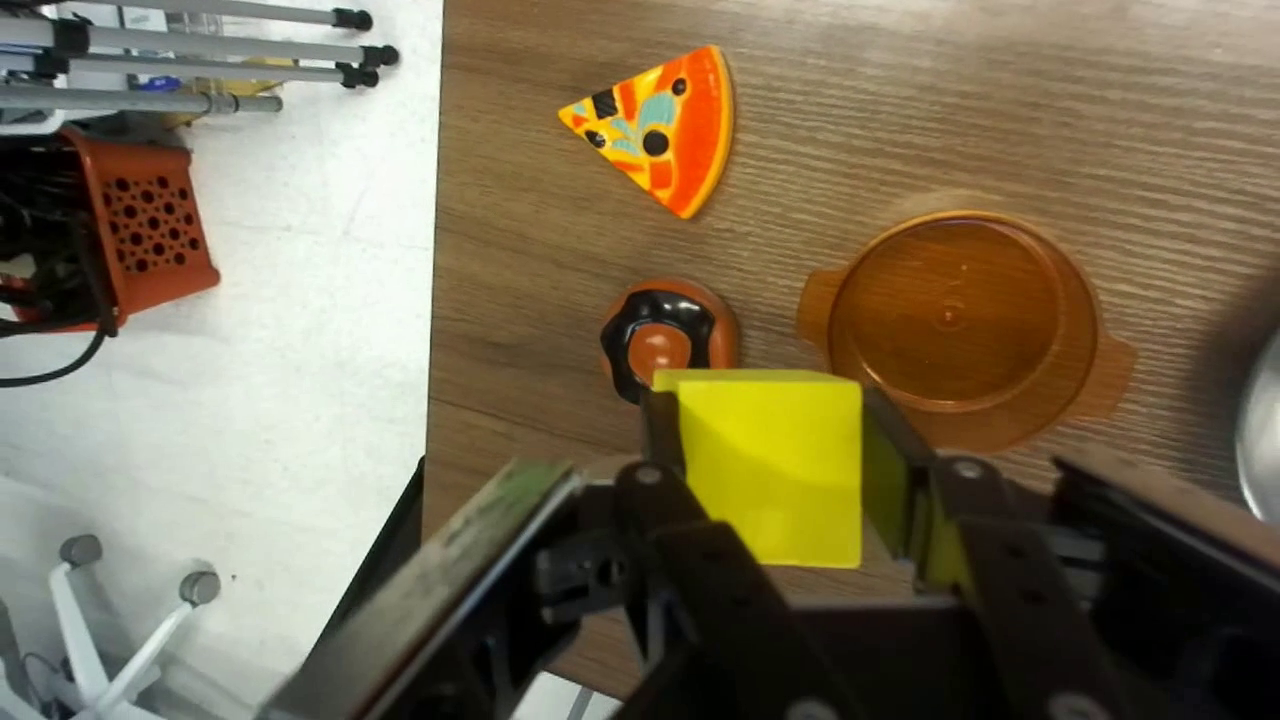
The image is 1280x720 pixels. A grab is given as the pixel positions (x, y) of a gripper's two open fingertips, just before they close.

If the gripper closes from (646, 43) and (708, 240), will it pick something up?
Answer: Yes

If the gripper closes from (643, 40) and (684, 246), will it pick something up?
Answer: Yes

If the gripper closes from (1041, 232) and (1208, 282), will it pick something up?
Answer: No

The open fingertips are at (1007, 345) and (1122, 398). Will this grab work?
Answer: Yes

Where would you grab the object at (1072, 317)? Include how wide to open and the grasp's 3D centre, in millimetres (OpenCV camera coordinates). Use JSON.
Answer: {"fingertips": [[979, 346], [1159, 384]], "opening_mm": 60, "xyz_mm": [154, 2, 262]}

